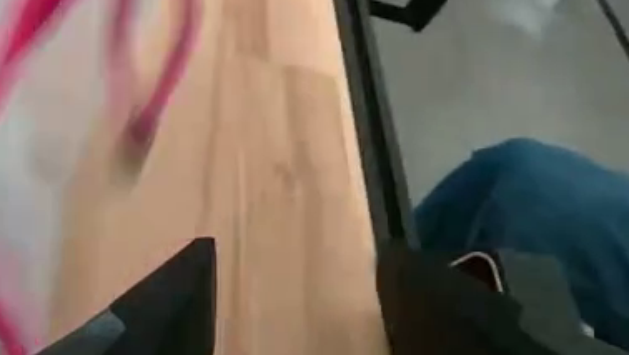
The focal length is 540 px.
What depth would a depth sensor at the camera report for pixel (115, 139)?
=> Depth: 17.8 centimetres.
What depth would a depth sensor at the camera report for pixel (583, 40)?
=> Depth: 232.7 centimetres.
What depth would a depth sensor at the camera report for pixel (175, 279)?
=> Depth: 8.3 centimetres.
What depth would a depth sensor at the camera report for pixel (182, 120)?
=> Depth: 19.5 centimetres.
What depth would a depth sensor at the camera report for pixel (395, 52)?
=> Depth: 171.1 centimetres.
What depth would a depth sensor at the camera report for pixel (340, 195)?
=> Depth: 21.0 centimetres.
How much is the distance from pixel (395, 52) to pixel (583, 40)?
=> Somewhere around 106.0 centimetres.
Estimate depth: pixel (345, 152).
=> I'd say 22.2 centimetres.
